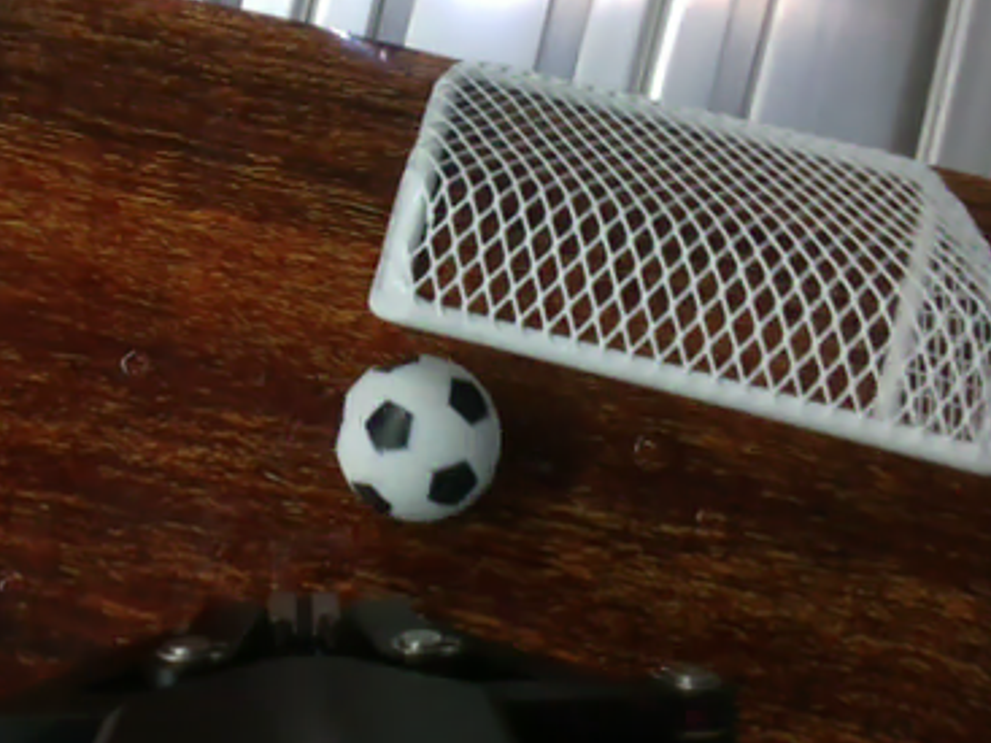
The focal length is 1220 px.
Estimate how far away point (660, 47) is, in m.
0.283
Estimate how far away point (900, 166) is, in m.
0.273
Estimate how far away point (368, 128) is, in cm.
28.5
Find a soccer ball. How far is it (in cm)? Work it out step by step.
Pixel: (417, 439)
Edges: (338, 439), (498, 439)
Apparent size = 498 - 338 = 160 px
Actual size ≈ 3.3 cm
Depth = focal length × actual size / apparent size = 1220 × 3.3 / 160 = 25.2 cm
